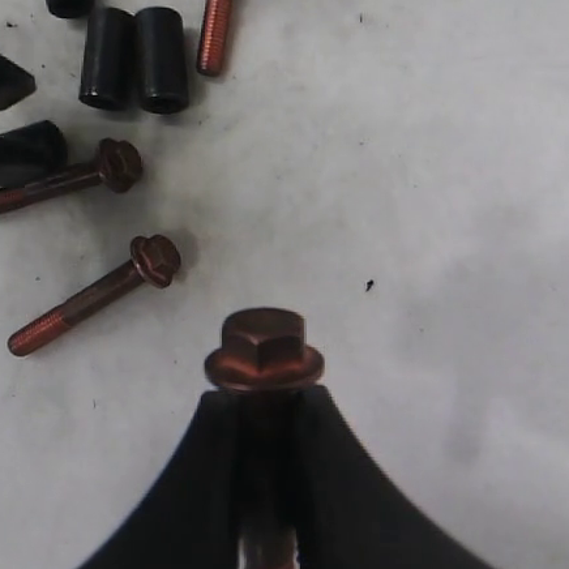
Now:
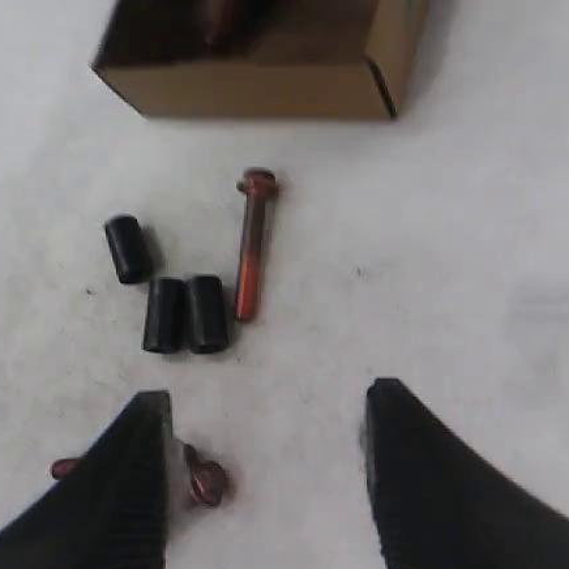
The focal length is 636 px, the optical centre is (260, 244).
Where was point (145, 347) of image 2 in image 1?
[82, 98]
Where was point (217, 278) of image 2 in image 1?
[177, 14]
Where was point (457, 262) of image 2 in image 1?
[491, 12]
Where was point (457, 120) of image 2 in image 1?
out of view
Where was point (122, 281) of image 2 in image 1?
[52, 12]
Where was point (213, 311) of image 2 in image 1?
[170, 56]
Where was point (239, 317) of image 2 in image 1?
[203, 70]
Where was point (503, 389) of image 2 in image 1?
[523, 173]
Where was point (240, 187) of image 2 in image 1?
out of view
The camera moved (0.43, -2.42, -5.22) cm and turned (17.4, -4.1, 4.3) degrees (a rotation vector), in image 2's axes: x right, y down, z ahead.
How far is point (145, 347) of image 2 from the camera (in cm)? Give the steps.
In image 1: (82, 98)
Lens distortion: small
With the camera's turn undone = (82, 98) rotated by (-17.4, 4.1, -4.3) degrees = (131, 306)
Shift in y = 306 - 347 = -41 px
Pixels from centre = 306 - 244 = 62 px
Depth = (focal length · move down - pixels from centre · move ahead) / shift = (636 · (-2.42) - 62 · (-5.22)) / (-41) = (-1539.12 - (-323.64)) / (-41) = -1215.48 / (-41) = 29.6 cm
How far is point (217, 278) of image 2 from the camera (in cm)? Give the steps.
In image 1: (177, 14)
Lens distortion: small
With the camera's turn undone = (177, 14) rotated by (-17.4, 4.1, -4.3) degrees = (218, 222)
Shift in y = 222 - 278 = -56 px
Pixels from centre = 222 - 244 = -22 px
Depth = (focal length · move down - pixels from centre · move ahead) / shift = (636 · (-2.42) - (-22) · (-5.22)) / (-56) = (-1539.12 - 114.84) / (-56) = -1653.96 / (-56) = 29.5 cm
